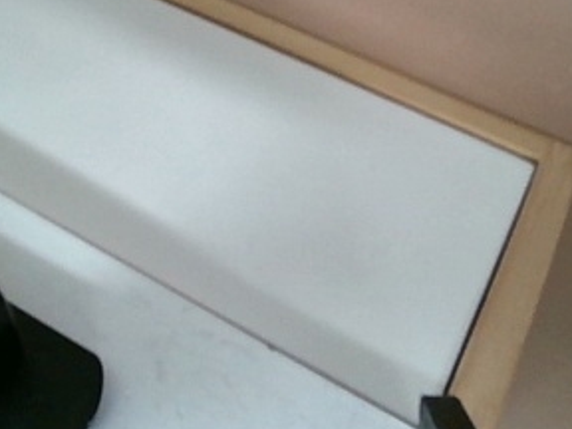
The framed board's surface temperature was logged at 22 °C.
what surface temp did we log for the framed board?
22 °C
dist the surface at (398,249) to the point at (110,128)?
About 8.7 centimeters.
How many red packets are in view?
There are no red packets in view.
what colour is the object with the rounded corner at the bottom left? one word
Black
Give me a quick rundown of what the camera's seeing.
A smooth white panel with a light wood edge runs diagonally across the view, meeting a pale surface at the lower left. There's a black rounded object in the bottom-left corner and a small dark piece at the bottom edge towards the right. The area beyond the wood edge is a plain pinkish-brown.
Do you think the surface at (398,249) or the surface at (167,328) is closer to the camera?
The surface at (167,328).
